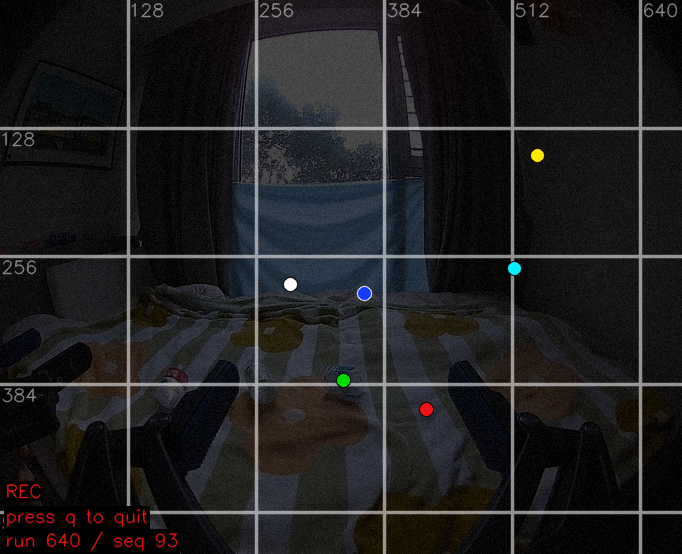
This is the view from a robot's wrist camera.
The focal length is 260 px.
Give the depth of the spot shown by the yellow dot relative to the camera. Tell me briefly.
The camera is 881mm from the spot shown by the yellow dot.

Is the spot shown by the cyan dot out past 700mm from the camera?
Yep.

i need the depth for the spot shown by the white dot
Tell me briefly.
The spot shown by the white dot sits about 1413mm away.

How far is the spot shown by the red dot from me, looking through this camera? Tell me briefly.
Around 472mm.

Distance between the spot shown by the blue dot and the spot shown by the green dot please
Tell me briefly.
It's about 630mm.

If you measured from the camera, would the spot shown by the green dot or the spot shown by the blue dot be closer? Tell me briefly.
That's the spot shown by the green dot.

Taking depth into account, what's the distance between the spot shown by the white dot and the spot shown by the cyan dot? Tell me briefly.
It comes to 1229mm.

